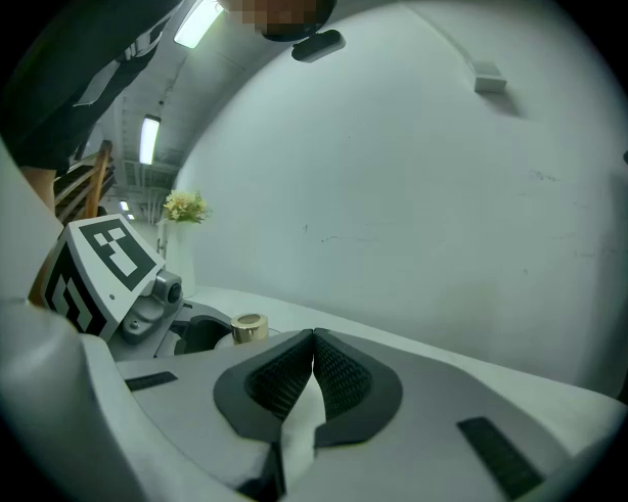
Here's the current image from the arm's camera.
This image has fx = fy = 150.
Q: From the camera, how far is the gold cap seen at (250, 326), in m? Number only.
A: 0.105
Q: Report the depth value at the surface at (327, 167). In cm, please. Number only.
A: 36.8
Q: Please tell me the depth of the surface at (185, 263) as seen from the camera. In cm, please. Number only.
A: 40.0
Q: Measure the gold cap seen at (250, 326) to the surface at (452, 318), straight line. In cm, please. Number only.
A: 35.1
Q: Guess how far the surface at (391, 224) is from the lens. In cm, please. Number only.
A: 29.1
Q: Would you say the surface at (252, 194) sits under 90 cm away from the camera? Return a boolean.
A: True
